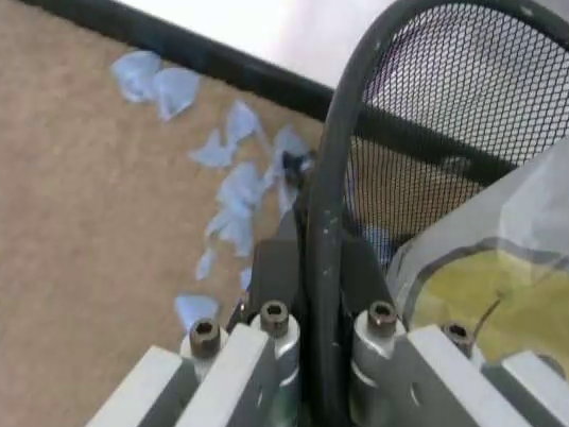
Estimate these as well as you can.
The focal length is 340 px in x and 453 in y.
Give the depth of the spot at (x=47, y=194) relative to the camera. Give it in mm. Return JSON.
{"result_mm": 386}
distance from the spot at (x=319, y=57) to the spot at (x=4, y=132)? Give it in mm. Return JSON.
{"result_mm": 368}
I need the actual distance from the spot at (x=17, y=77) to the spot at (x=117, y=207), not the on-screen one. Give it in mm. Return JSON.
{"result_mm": 170}
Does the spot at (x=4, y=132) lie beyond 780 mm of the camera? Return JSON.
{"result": false}
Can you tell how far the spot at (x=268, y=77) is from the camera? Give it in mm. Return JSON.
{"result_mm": 441}
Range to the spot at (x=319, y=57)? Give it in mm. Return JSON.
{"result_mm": 406}
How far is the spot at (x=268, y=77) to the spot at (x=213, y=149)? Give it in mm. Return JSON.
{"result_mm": 97}
